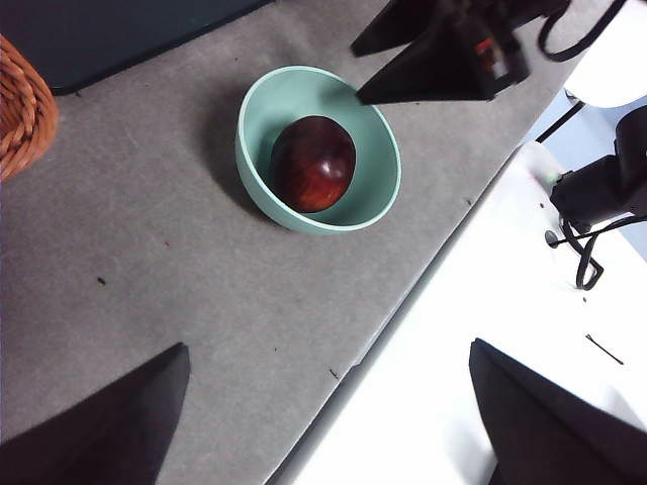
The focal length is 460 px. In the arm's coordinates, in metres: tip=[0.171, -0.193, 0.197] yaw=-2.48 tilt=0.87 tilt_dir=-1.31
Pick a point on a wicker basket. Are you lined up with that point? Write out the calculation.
Wicker basket: pixel (27, 106)
Going straight down, the gripper lands at: (205, 408)
Offset right in the image ≈ -0.110 m
Offset up in the image ≈ 0.124 m
Image right, in the arm's axes = (cos(yaw), sin(yaw)) = (cos(-2.48), sin(-2.48)) = (-0.789, -0.614)
Image up, in the arm's axes = (-sin(yaw), cos(yaw)) = (0.614, -0.789)
Move = offset right · image right + offset up · image up = -0.110 · (-0.789, -0.614) + 0.124 · (0.614, -0.789) = (0.163, -0.030) m
New position = tip + move = (0.171, -0.193) + (0.163, -0.030) = (0.334, -0.223) m
Length of the move = √(0.163² + (-0.030)²) = 0.166 m
Lined up (within 0.02 m)? 0.166 ≥ 0.02, so no
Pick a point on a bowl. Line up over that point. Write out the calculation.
Bowl: pixel (290, 93)
Going straight down, the gripper lands at: (205, 408)
Offset right in the image ≈ 0.029 m
Offset up in the image ≈ 0.213 m
Image right, in the arm's axes = (cos(yaw), sin(yaw)) = (cos(-2.48), sin(-2.48)) = (-0.789, -0.614)
Image up, in the arm's axes = (-sin(yaw), cos(yaw)) = (0.614, -0.789)
Move = offset right · image right + offset up · image up = 0.029 · (-0.789, -0.614) + 0.213 · (0.614, -0.789) = (0.108, -0.186) m
New position = tip + move = (0.171, -0.193) + (0.108, -0.186) = (0.279, -0.379) m
Length of the move = √(0.108² + (-0.186)²) = 0.215 m
Lined up before moving (within 0.02 m)? 0.215 ≥ 0.02, so no
